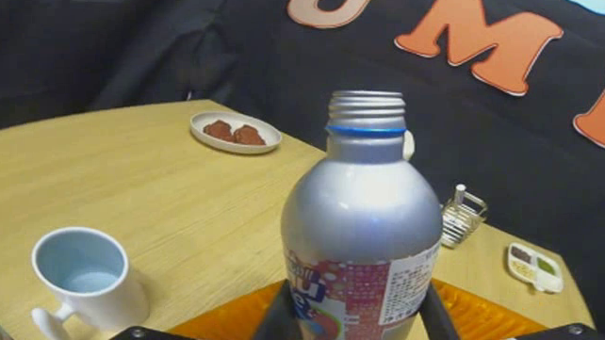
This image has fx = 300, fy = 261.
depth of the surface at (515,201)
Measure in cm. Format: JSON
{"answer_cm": 62.1}
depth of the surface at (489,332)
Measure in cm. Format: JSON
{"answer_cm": 7.8}
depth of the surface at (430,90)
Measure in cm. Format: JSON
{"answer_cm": 68.3}
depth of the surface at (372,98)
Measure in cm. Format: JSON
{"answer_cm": 10.2}
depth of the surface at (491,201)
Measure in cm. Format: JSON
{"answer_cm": 66.0}
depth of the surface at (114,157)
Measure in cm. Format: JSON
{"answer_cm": 46.9}
